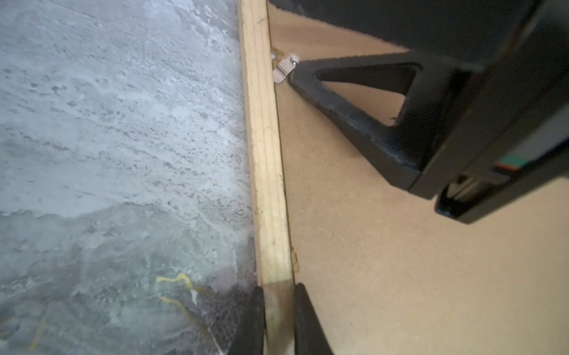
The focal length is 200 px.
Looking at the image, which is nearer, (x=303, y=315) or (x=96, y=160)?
(x=303, y=315)

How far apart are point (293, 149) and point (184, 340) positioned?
0.106 m

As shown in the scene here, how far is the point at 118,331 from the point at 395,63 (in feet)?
0.581

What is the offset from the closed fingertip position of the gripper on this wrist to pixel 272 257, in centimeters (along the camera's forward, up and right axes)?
(-0.3, 1.9, -0.2)

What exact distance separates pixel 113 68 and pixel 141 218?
0.077m

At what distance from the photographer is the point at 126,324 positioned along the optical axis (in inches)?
3.69

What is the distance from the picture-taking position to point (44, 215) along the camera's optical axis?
0.301ft

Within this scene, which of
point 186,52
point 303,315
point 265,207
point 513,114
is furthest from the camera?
point 186,52

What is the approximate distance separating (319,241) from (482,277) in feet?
0.373

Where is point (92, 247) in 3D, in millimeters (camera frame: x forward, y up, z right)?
(94, -28, -88)

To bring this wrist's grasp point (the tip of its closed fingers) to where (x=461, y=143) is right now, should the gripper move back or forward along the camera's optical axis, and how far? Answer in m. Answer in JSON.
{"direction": "back", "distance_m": 0.038}

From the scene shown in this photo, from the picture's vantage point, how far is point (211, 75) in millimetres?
118

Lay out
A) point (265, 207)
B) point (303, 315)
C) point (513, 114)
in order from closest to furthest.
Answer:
point (513, 114) → point (303, 315) → point (265, 207)

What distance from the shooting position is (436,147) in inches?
2.69

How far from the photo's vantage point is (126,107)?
105mm

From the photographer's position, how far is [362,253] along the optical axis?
11.2 cm

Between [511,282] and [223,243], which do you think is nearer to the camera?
[223,243]

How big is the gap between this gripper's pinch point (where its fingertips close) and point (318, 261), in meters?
0.028

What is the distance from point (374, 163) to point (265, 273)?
68 mm

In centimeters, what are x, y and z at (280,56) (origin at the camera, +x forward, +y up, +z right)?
(11.5, 6.8, 0.1)

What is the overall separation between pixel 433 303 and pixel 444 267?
0.021m

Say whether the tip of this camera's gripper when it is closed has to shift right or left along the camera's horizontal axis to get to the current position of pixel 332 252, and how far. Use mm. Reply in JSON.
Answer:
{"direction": "right", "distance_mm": 30}

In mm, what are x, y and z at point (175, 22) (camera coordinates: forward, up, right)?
(117, 89, -60)

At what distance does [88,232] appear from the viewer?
0.311 ft

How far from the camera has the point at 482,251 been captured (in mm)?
131

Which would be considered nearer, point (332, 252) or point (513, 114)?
point (513, 114)

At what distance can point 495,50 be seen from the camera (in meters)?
0.037
